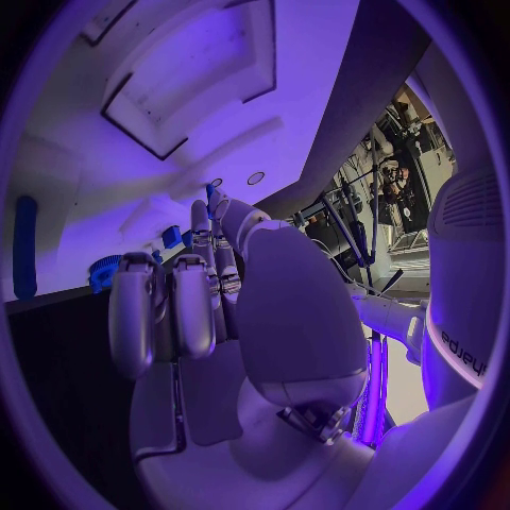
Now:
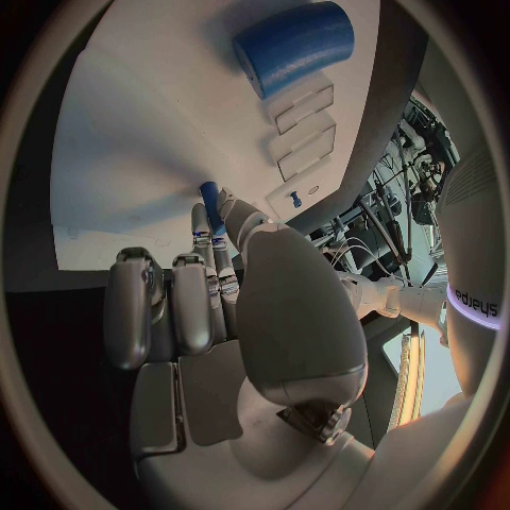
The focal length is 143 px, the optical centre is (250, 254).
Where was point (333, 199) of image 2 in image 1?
[293, 192]
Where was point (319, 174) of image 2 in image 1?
[263, 152]
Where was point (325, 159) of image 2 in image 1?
[273, 124]
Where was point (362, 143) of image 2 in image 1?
[339, 118]
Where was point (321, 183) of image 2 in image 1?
[270, 168]
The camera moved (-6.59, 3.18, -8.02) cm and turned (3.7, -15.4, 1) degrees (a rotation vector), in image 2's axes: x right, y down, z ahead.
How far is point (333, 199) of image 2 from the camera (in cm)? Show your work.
Same point in image 1: (293, 192)
Lens distortion: too large to triangulate
Depth ≈ 37.0 cm
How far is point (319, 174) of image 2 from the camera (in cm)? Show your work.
Same point in image 1: (263, 152)
Lens distortion: too large to triangulate
Depth ≈ 20.1 cm
